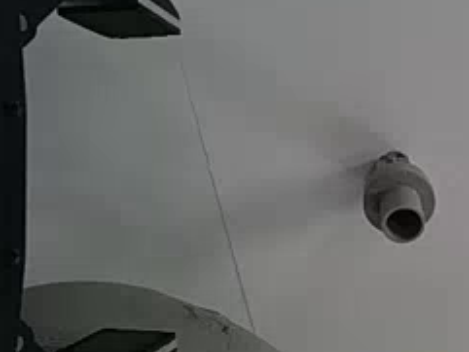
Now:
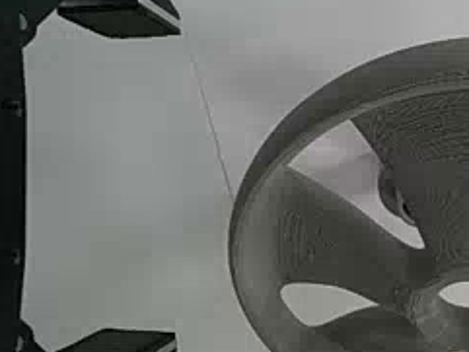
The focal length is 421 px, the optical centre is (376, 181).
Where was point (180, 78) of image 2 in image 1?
[169, 89]
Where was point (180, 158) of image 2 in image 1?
[166, 167]
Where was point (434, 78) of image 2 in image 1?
moved
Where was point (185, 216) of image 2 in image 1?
[170, 224]
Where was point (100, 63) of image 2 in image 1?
[90, 71]
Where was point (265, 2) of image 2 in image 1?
[256, 19]
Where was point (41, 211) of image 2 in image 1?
[25, 215]
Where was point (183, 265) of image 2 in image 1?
[167, 272]
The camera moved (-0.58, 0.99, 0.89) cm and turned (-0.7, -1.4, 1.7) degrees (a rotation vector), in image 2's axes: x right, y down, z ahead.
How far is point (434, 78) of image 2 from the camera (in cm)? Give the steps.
Same point in image 1: it moved, so can't triangulate
Depth by eye ≈ 16.0 cm
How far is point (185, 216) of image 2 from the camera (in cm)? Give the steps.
Same point in image 1: (170, 224)
Lens distortion: small
Without the rotation = (170, 224) rotated by (0.7, 1.4, -1.7) degrees = (184, 224)
Shift in y = 224 - 216 = 8 px, too small to triangulate
Depth by eye ≈ 47.0 cm
